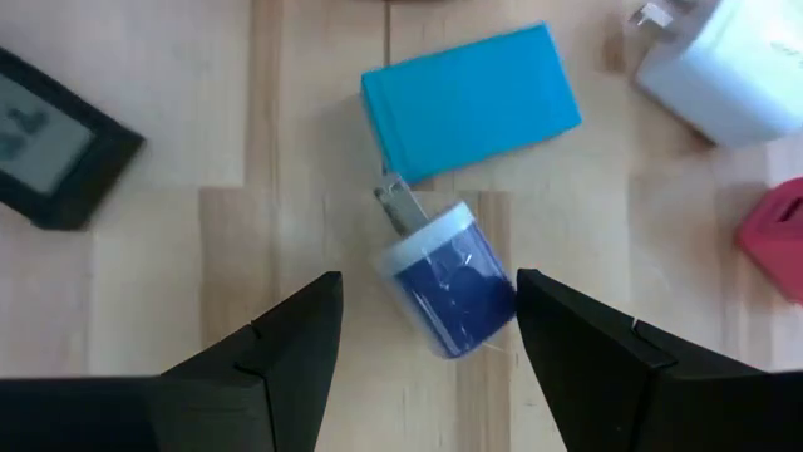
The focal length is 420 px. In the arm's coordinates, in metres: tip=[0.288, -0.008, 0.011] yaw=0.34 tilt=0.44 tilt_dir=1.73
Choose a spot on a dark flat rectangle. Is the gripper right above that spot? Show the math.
Dark flat rectangle: pixel (57, 142)
Going straight down, the gripper lands at: (436, 293)
Gap right in the image ≈ -0.107 m
Gap up in the image ≈ 0.042 m
Image right, in the arm's axes = (cos(yaw), sin(yaw)) = (cos(0.34), sin(0.34)) = (0.943, 0.333)
Image up, in the arm's axes = (-sin(yaw), cos(yaw)) = (-0.333, 0.943)
Move = gap right * image right + gap up * image up = -0.107 * (0.943, 0.333) + 0.042 * (-0.333, 0.943) = (-0.115, 0.004) m
New position = tip + move = (0.288, -0.008) + (-0.115, 0.004) = (0.173, -0.004) m
Distance to move = sqrt((-0.115)^2 + 0.004^2) = 0.115 m
Lined up (within 0.02 m)? 0.115 >= 0.02, so no
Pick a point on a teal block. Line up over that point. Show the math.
Teal block: pixel (471, 97)
Going straight down, the gripper lands at: (436, 293)
Gap right in the image ≈ 0.014 m
Gap up in the image ≈ 0.060 m
Image right, in the arm's axes = (cos(yaw), sin(yaw)) = (cos(0.34), sin(0.34)) = (0.943, 0.333)
Image up, in the arm's axes = (-sin(yaw), cos(yaw)) = (-0.333, 0.943)
Move = gap right * image right + gap up * image up = 0.014 * (0.943, 0.333) + 0.060 * (-0.333, 0.943) = (-0.007, 0.061) m
New position = tip + move = (0.288, -0.008) + (-0.007, 0.061) = (0.281, 0.053) m
Distance to move = sqrt((-0.007)^2 + 0.061^2) = 0.061 m
Lined up already (within 0.02 m)? 0.061 >= 0.02, so no
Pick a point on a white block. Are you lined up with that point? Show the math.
White block: pixel (729, 69)
Going straight down, the gripper lands at: (436, 293)
Gap right in the image ≈ 0.096 m
Gap up in the image ≈ 0.069 m
Image right, in the arm's axes = (cos(yaw), sin(yaw)) = (cos(0.34), sin(0.34)) = (0.943, 0.333)
Image up, in the arm's axes = (-sin(yaw), cos(yaw)) = (-0.333, 0.943)
Move = gap right * image right + gap up * image up = 0.096 * (0.943, 0.333) + 0.069 * (-0.333, 0.943) = (0.068, 0.097) m
New position = tip + move = (0.288, -0.008) + (0.068, 0.097) = (0.356, 0.089) m
Distance to move = sqrt(0.068^2 + 0.097^2) = 0.118 m
Lined up (within 0.02 m)? 0.118 >= 0.02, so no
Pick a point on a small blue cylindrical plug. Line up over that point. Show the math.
Small blue cylindrical plug: pixel (448, 283)
Going straight down, the gripper lands at: (436, 293)
Gap right in the image ≈ 0.003 m
Gap up in the image ≈ 0.003 m
Image right, in the arm's axes = (cos(yaw), sin(yaw)) = (cos(0.34), sin(0.34)) = (0.943, 0.333)
Image up, in the arm's axes = (-sin(yaw), cos(yaw)) = (-0.333, 0.943)
Move = gap right * image right + gap up * image up = 0.003 * (0.943, 0.333) + 0.003 * (-0.333, 0.943) = (0.002, 0.004) m
New position = tip + move = (0.288, -0.008) + (0.002, 0.004) = (0.290, -0.004) m
Distance to move = sqrt(0.002^2 + 0.004^2) = 0.004 m
Lined up already (within 0.02 m)? 0.004 < 0.02, so yes
